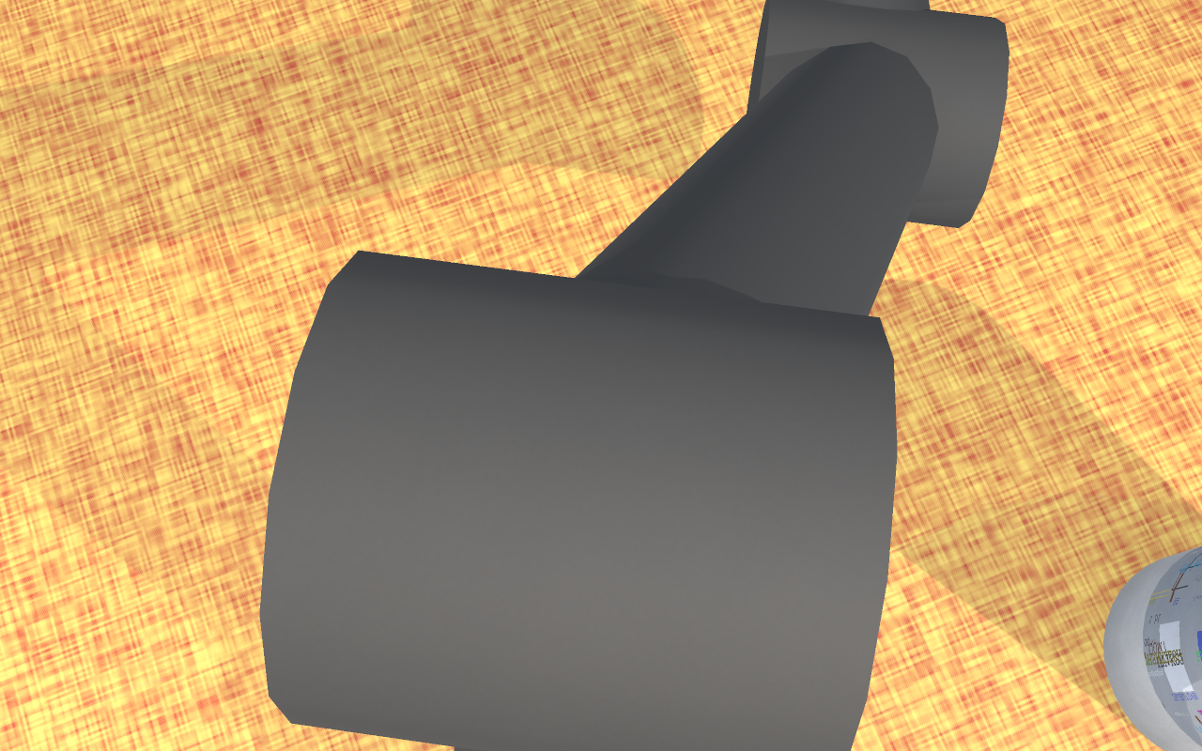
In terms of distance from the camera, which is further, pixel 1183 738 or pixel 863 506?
pixel 1183 738

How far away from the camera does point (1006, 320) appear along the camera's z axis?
56.6 cm

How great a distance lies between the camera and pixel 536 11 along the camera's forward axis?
610mm

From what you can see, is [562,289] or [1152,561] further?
[1152,561]

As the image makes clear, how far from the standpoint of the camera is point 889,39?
1.267 feet

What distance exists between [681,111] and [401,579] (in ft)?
1.551

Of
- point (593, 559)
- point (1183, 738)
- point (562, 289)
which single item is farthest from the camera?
point (1183, 738)

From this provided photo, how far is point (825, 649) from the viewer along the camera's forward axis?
0.491 feet

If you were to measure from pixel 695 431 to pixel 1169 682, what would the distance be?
1.279ft

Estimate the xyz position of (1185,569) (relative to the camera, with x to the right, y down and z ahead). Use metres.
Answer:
(0.221, 0.073, 0.476)

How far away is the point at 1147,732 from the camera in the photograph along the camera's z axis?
51.2cm

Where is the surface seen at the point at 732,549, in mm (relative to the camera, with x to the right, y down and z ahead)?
(16, 21, 148)

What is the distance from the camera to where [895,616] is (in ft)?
1.739

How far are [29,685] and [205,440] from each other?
122 mm

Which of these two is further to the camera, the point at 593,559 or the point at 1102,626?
the point at 1102,626

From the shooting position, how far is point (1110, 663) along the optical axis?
51.9 cm

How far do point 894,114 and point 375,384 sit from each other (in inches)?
8.65

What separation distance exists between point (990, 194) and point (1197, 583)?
0.682 feet

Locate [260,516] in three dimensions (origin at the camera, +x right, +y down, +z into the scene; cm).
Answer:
(-14.7, 6.1, 54.2)

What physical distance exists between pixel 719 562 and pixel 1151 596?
0.403 metres

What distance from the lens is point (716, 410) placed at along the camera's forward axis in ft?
0.506

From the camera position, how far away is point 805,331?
0.549 feet

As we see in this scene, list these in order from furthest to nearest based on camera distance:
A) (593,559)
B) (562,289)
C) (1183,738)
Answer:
(1183,738), (562,289), (593,559)
